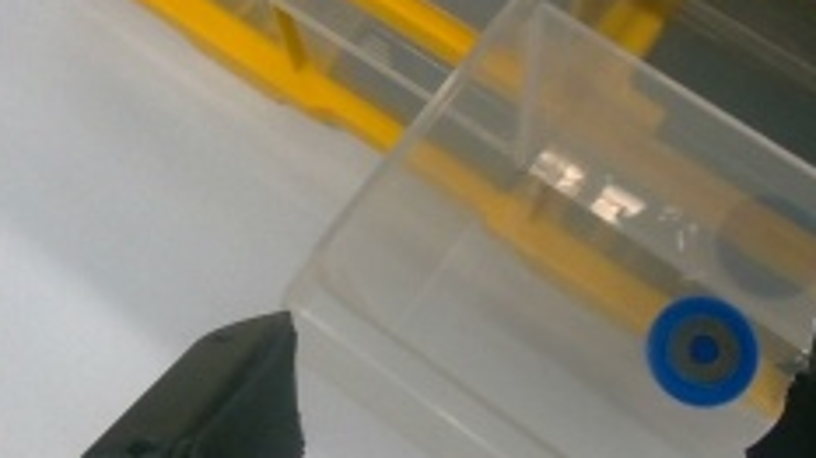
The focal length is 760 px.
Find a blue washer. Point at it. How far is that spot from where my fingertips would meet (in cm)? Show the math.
Where the fingertips would meet: pixel (531, 368), depth ≈ 11.2 cm
Blue washer: pixel (702, 354), depth ≈ 19.7 cm
Ahead = object depth - fingertip depth = 19.7 - 11.2 = 8.5 cm
Right of the fingertips ≈ 5.1 cm
Down from the fingertips ≈ 0.1 cm
Total distance = √(ahead² + right² + down²) = √(8.5² + 5.1² + 0.1²) = 9.9 cm
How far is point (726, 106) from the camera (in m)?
0.22
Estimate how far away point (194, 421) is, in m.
0.07
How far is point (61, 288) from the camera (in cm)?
33.3
